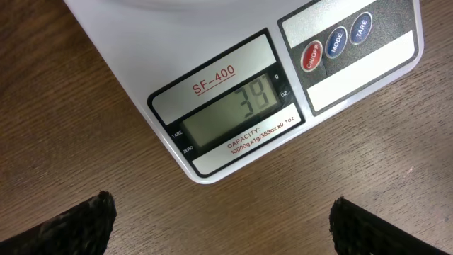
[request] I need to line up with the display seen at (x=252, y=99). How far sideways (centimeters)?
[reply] Right by 1.4 cm.
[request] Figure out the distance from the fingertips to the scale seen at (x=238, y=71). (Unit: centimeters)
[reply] 6.5 cm.
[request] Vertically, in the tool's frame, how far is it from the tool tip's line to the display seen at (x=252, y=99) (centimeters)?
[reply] Up by 3.2 cm.
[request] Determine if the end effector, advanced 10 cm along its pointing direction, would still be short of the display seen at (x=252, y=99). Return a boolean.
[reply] False
